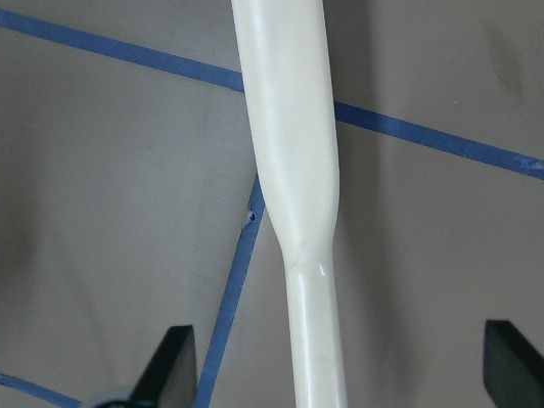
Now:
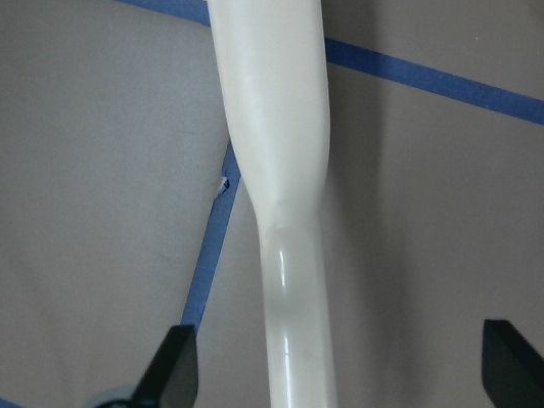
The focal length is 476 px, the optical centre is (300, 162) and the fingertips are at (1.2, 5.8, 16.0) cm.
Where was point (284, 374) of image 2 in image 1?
[305, 376]
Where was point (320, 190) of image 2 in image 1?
[332, 232]
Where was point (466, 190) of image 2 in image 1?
[449, 222]
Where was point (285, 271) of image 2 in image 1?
[305, 297]
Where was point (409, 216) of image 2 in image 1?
[403, 242]
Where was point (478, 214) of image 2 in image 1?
[459, 240]
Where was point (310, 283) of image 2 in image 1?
[325, 305]
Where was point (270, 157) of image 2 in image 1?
[293, 211]
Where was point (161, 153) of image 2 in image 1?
[197, 192]
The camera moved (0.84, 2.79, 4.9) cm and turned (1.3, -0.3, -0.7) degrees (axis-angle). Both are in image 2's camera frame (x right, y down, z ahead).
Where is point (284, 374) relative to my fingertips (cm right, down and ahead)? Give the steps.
Same point in image 1: (305, 376)
Lens distortion: small
Corrected for the turn = (305, 376) rotated by (-1.3, 0.3, 0.7) degrees = (305, 389)
Disparity in x = 305 - 284 = 21 px
Pixels from centre = 305 - 300 = 5 px
Depth = (focal length * move right - pixels from centre * move ahead) / disparity = (476 * 0.84 - 5 * 4.9) / 21 = (399.84 - 24.5) / 21 = 375.34 / 21 = 17.9 cm
Right of the camera = (x - centre x) * depth / focal length = (284 - 300) * 17.9 / 476 = -0.6 cm
Down from the camera = (y - centre y) * depth / focal length = (374 - 162) * 17.9 / 476 = 8.0 cm
From the fingertips = (right, down, depth) - fingertips = (-0.6, 8.0, 17.9) - (1.2, 5.8, 16.0) = (-1.8, 2.2, 1.9) cm
Would the fingertips close on that exact spot? no
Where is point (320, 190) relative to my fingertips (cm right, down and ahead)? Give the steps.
Same point in image 1: (332, 232)
Lens distortion: small
Corrected for the turn = (332, 232) rotated by (-1.3, 0.3, 0.7) degrees = (334, 244)
Disparity in y = 244 - 190 = 54 px
Pixels from centre = 244 - 162 = 82 px
Depth = (focal length * move down - pixels from centre * move ahead) / disparity = (476 * 2.79 - 82 * 4.9) / 54 = (1328.04 - 401.8) / 54 = 926.24 / 54 = 17.2 cm
Right of the camera = (x - centre x) * depth / focal length = (320 - 300) * 17.2 / 476 = 0.7 cm
Down from the camera = (y - centre y) * depth / focal length = (190 - 162) * 17.2 / 476 = 1.0 cm
From the fingertips = (right, down, depth) - fingertips = (0.7, 1.0, 17.2) - (1.2, 5.8, 16.0) = (-0.5, -4.8, 1.2) cm
Would the fingertips close on that exact spot? no
